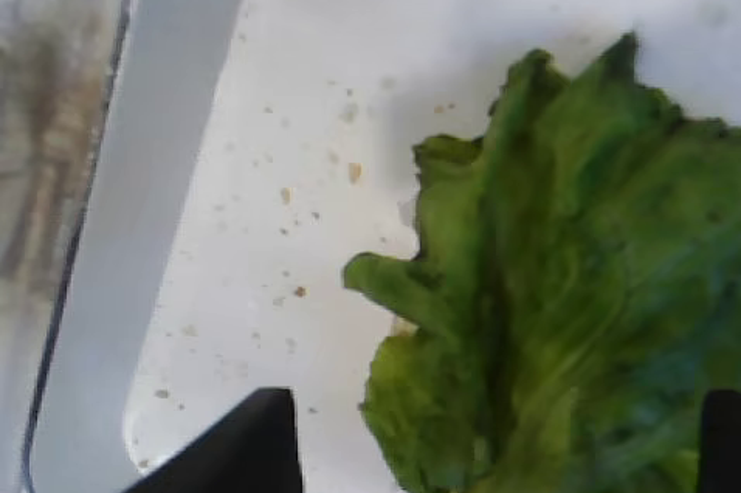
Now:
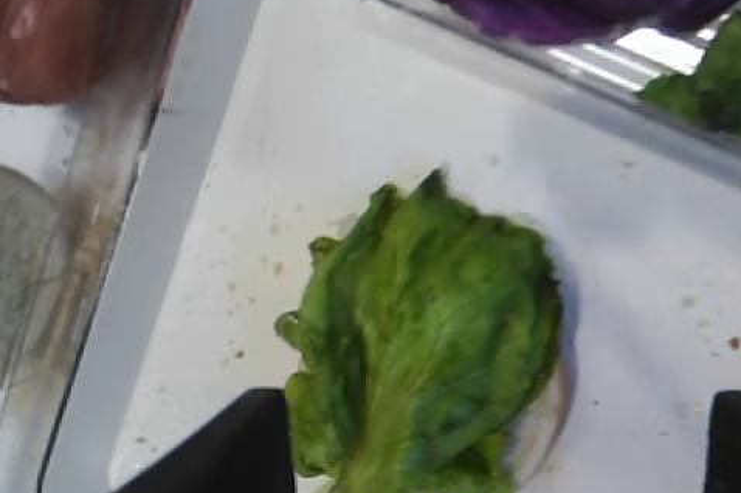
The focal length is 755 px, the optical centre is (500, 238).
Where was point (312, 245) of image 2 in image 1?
[421, 147]
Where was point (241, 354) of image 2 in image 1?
[300, 291]
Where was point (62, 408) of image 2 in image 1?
[48, 359]
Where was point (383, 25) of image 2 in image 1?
out of view
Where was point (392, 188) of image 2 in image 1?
[545, 56]
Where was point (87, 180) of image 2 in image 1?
[55, 21]
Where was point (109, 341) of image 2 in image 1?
[107, 269]
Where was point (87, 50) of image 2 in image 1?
out of view
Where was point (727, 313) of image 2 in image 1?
out of view
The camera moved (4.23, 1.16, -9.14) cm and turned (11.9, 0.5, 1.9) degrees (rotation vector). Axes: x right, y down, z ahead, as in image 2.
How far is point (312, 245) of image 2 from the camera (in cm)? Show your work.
Match in image 1: (421, 147)
Lens distortion: small
Without the rotation = (421, 147) rotated by (-11.9, -0.5, -1.9) degrees = (414, 307)
Parallax in x = 414 - 312 = 102 px
Pixels from centre = 414 - 500 = -86 px
Depth = (focal length · move right - pixels from centre · move ahead) / parallax = (755 · 4.23 - (-86) · (-9.14)) / 102 = (3193.65 - 786.04) / 102 = 2407.61 / 102 = 23.6 cm
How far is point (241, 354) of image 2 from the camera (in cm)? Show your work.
Match in image 1: (300, 291)
Lens distortion: small
Without the rotation = (300, 291) rotated by (-11.9, -0.5, -1.9) degrees = (290, 461)
Parallax in y = 461 - 354 = 107 px
Pixels from centre = 461 - 238 = 223 px
Depth = (focal length · move down - pixels from centre · move ahead) / parallax = (755 · 1.16 - 223 · (-9.14)) / 107 = (875.8 - (-2038.22)) / 107 = 2914.02 / 107 = 27.2 cm
